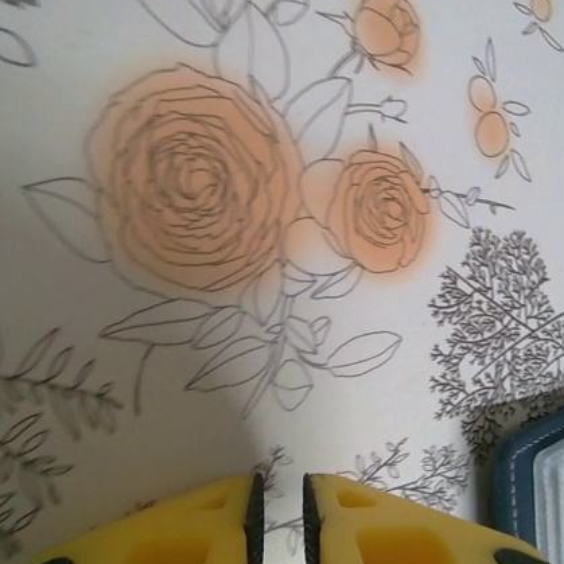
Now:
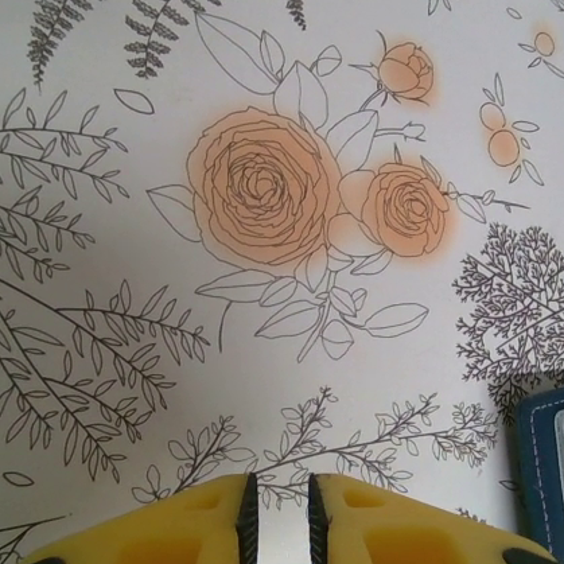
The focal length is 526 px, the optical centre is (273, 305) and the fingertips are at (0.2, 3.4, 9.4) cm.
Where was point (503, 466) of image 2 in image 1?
[472, 513]
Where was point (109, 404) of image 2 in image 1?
out of view
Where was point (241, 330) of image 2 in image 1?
[166, 383]
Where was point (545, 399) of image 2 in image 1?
[525, 438]
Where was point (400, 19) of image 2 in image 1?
out of view
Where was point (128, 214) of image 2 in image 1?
out of view
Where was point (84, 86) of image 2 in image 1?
out of view
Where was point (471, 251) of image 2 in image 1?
[451, 262]
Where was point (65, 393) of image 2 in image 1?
out of view
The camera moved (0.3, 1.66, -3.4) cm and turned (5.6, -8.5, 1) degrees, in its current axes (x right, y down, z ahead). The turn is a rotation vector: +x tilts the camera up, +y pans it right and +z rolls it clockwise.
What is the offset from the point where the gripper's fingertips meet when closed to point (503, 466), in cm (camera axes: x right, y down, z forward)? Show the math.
In image 1: (472, 513)
Lens distortion: small
With the camera's turn undone = (472, 513) rotated by (-5.6, 8.5, -1) degrees = (584, 589)
Parallax in y = 589 - 466 = 123 px
Pixels from centre = 589 - 305 = 284 px
Depth = (focal length × move down - pixels from centre × move ahead) / parallax = (526 × 1.66 - 284 × (-3.4)) / 123 = (873.16 - (-965.6)) / 123 = 1838.76 / 123 = 14.9 cm
Right of the camera = (x - centre x) × depth / focal length = (503 - 273) × 14.9 / 526 = 6.5 cm
Down from the camera = (y - centre y) × depth / focal length = (466 - 305) × 14.9 / 526 = 4.6 cm
Offset = (right, down, depth) - fingertips = (6.5, 4.6, 14.9) - (0.2, 3.4, 9.4) = (6.3, 1.2, 5.5) cm
Would closing now pinch that exact spot? no
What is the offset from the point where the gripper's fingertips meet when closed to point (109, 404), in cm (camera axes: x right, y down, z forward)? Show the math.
In image 1: out of view, so can't triangulate
Estimated depth ≈ 11.2 cm
Right of the camera = (x - centre x) × depth / focal length = (109 - 273) × 11.2 / 526 = -3.5 cm
Down from the camera = (y - centre y) × depth / focal length = (404 - 305) × 11.2 / 526 = 2.1 cm
Offset = (right, down, depth) - fingertips = (-3.5, 2.1, 11.2) - (0.2, 3.4, 9.4) = (-3.7, -1.3, 1.8) cm
Would closing now pinch that exact spot? no
